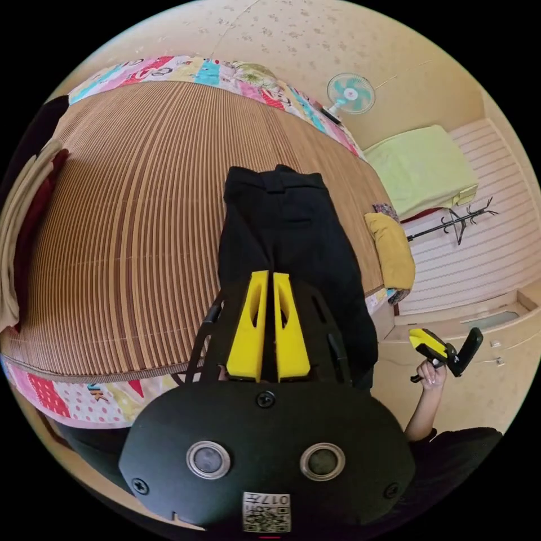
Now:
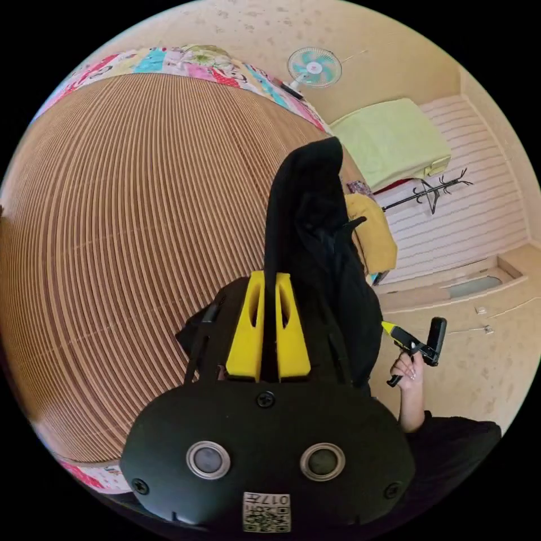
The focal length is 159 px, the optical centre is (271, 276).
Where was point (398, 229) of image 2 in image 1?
[424, 259]
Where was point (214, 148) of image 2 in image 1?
[263, 163]
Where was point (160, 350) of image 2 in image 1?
[205, 288]
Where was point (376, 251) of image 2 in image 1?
[394, 267]
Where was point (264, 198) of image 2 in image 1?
hidden
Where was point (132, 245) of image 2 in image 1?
[201, 215]
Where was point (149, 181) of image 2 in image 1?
[216, 177]
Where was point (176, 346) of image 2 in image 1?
[217, 288]
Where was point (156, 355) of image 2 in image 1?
[201, 290]
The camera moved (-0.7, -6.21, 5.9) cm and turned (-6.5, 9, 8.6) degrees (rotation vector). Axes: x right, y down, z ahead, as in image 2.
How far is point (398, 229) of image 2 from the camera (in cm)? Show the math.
In image 1: (424, 259)
Lens distortion: too large to triangulate
Depth by eye ~ 170.2 cm
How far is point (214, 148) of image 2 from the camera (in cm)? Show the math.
In image 1: (263, 163)
Lens distortion: too large to triangulate
Depth by eye ~ 20.9 cm
